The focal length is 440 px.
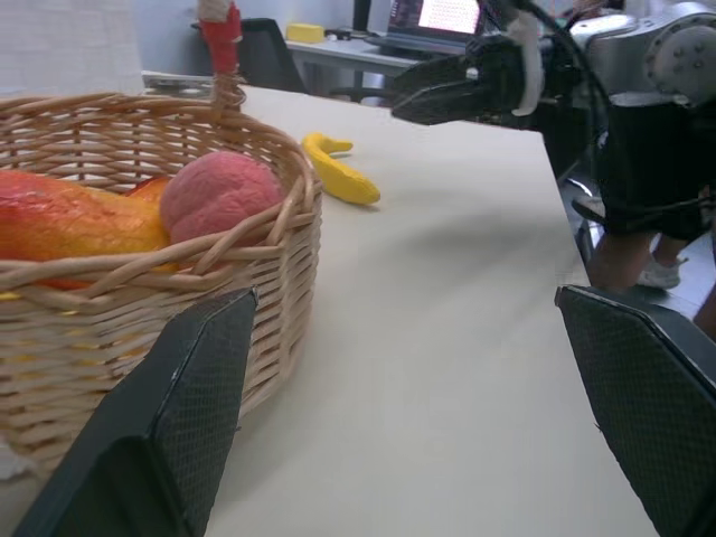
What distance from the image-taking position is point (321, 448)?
7.77 inches

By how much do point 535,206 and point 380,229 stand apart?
7.50 inches

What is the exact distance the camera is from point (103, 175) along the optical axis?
27.3cm

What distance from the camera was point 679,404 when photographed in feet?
0.207

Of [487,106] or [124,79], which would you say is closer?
[487,106]

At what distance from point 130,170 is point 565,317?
277 millimetres

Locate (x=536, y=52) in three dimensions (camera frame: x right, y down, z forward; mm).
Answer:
(126, -154, 308)

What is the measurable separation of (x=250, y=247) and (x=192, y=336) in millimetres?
77

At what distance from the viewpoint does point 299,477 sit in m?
0.185

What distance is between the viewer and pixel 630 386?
74mm

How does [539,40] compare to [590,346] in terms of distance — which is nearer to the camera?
[590,346]

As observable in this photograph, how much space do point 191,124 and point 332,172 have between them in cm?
14.8

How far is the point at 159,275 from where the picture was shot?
12.6 centimetres

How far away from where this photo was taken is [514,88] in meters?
0.318

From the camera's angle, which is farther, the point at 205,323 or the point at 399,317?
the point at 399,317

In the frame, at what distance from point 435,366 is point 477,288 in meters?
0.091

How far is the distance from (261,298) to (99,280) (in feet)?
0.185

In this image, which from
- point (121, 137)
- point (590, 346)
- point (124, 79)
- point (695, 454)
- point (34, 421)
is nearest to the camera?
point (695, 454)

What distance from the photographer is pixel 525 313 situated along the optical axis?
0.299 meters

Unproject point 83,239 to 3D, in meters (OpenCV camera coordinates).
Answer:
(-0.109, -0.012, 0.174)

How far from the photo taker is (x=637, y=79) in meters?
0.318

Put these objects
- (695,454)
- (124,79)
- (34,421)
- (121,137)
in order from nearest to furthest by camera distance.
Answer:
(695,454), (34,421), (121,137), (124,79)

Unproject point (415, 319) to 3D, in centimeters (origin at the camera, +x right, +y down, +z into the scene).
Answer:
(3.6, 3.1, 28.0)
